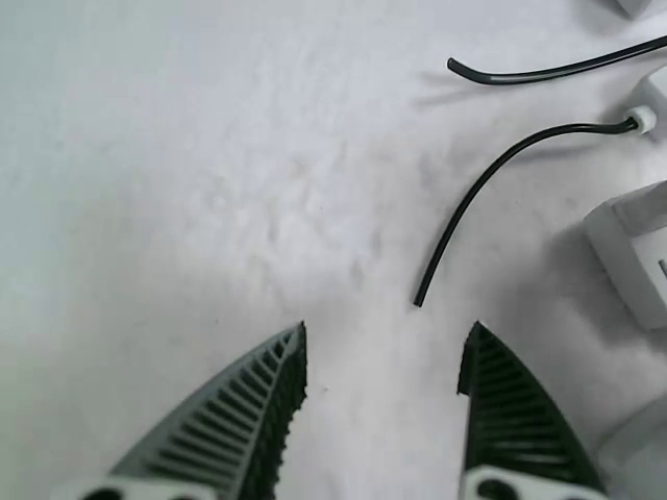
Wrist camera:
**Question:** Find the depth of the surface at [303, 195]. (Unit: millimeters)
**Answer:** 187 millimeters

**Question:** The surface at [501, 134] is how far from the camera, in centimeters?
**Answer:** 18.7 centimeters

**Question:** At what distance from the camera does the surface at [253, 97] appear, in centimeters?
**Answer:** 20.2 centimeters

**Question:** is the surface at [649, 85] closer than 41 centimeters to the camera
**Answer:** yep

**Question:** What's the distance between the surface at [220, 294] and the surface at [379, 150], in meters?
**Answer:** 0.084 meters

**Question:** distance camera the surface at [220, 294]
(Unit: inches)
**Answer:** 7.0 inches

